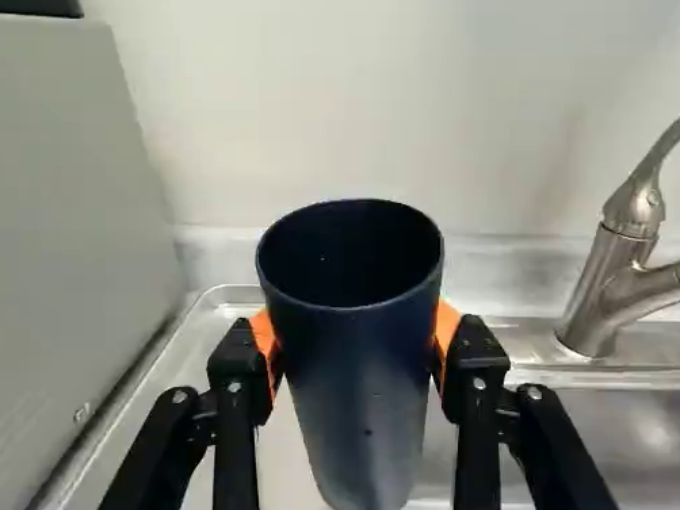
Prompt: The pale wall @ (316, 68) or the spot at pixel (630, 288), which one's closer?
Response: spot at pixel (630, 288)

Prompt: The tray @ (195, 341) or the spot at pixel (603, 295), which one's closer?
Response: spot at pixel (603, 295)

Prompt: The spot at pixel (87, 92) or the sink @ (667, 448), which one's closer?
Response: spot at pixel (87, 92)

